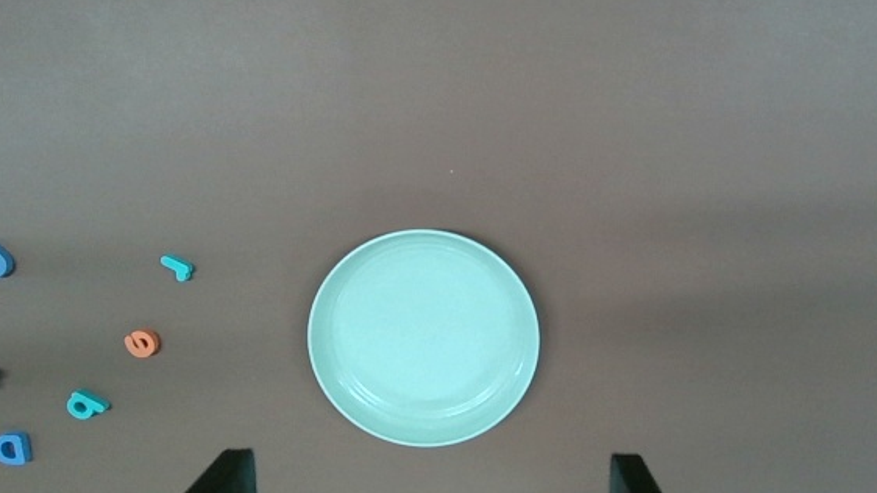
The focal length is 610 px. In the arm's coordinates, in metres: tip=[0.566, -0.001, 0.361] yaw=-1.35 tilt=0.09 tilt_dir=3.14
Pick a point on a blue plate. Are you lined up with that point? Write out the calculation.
Blue plate: pixel (423, 329)
Where the gripper would land: (469, 236)
Offset right in the picture ≈ -0.042 m
Offset up in the picture ≈ -0.088 m
Picture right, in the arm's axes = (cos(yaw), sin(yaw)) = (cos(-1.35), sin(-1.35)) = (0.219, -0.976)
Picture up, in the arm's axes = (-sin(yaw), cos(yaw)) = (0.976, 0.219)
Move = offset right × picture right + offset up × picture up = -0.042 × (0.219, -0.976) + (-0.088) × (0.976, 0.219) = (-0.095, 0.022) m
Goal = tip + move = (0.566, -0.001) + (-0.095, 0.022) = (0.471, 0.021) m
Length of the move = √((-0.095)² + 0.022²) = 0.098 m
Lined up (within 0.02 m)? 0.098 ≥ 0.02, so no
